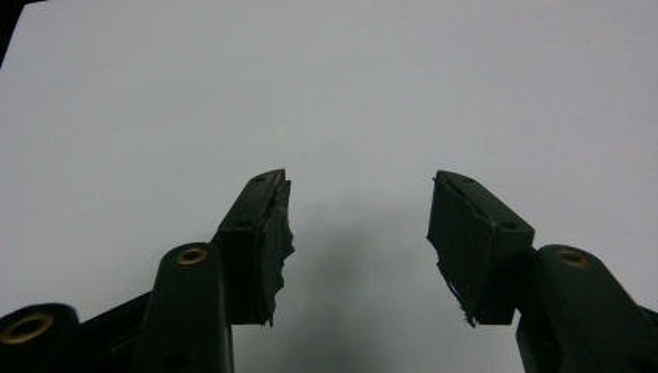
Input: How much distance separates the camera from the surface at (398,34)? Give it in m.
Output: Roughly 0.242 meters from the viewpoint.
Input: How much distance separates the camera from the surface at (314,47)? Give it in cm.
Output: Around 23.6 centimeters.
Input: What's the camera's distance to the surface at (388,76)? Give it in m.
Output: Depth: 0.217 meters.
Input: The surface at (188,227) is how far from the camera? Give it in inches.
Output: 6.3 inches, roughly.
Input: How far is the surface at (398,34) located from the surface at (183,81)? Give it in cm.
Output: Just about 15.1 centimeters.
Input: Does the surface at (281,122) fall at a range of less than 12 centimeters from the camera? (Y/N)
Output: N
